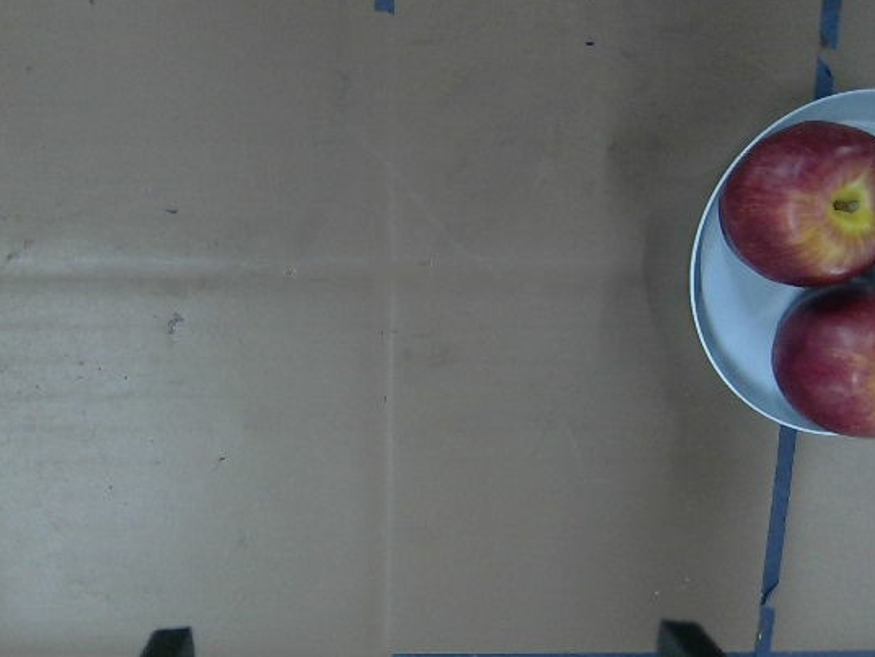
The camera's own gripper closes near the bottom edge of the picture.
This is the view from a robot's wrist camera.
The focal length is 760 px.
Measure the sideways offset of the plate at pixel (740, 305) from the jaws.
191 mm right.
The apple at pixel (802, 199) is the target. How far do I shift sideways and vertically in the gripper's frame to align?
185 mm right, then 117 mm up.
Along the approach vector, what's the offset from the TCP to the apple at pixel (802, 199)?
198 mm.
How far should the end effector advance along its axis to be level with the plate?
262 mm.
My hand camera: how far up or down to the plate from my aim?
68 mm up.
